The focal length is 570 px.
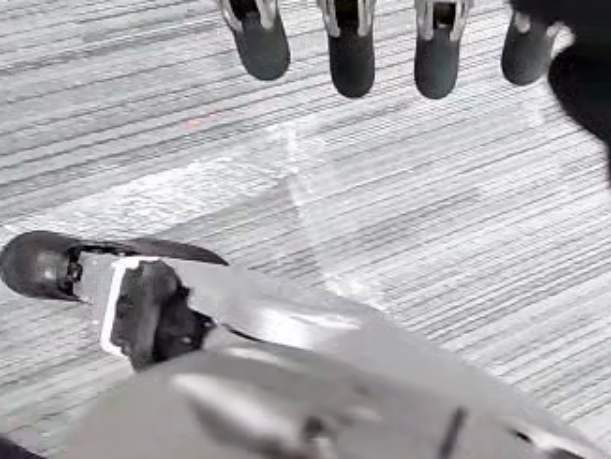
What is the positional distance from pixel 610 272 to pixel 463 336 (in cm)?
21.0

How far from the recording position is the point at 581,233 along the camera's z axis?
2.088 ft

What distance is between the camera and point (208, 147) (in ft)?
1.899

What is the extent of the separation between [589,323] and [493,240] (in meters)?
0.165

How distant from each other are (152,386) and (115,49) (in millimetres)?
499

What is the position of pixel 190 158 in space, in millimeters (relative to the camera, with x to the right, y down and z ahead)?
(-108, -70, 577)

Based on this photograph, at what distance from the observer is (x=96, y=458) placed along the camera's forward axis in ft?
0.407

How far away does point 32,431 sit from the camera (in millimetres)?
583

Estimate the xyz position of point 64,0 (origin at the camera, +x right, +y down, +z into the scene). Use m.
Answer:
(-0.216, -0.211, 0.569)

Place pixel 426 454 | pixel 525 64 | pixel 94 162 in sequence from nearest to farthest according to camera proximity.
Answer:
pixel 426 454 → pixel 525 64 → pixel 94 162

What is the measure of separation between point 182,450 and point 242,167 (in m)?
0.475

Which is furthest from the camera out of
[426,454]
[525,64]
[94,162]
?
[94,162]

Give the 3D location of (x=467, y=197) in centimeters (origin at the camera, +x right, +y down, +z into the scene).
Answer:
(18.2, -3.6, 61.3)

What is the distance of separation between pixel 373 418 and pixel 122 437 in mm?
52

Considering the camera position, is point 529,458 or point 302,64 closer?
point 529,458

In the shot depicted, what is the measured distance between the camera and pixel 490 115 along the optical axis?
0.619m

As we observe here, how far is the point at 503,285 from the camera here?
0.618 metres

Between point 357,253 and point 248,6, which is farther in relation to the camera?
point 357,253

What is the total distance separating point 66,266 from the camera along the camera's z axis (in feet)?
1.485

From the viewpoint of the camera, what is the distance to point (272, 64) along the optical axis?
0.187 m

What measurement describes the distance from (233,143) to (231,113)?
0.030 meters

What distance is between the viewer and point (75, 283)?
0.444 metres

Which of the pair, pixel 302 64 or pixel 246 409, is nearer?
pixel 246 409
